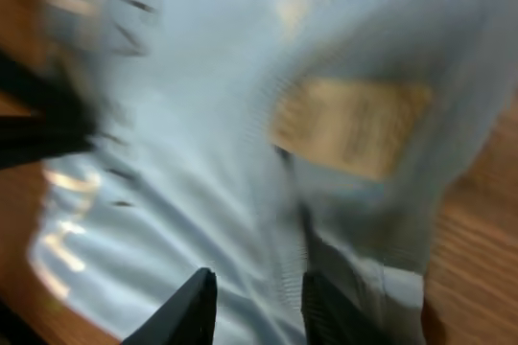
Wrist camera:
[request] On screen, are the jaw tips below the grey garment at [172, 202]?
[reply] yes
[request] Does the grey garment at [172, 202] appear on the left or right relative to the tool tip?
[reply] left
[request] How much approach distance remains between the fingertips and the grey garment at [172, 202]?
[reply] 60 mm
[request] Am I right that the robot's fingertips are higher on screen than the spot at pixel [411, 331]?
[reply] yes
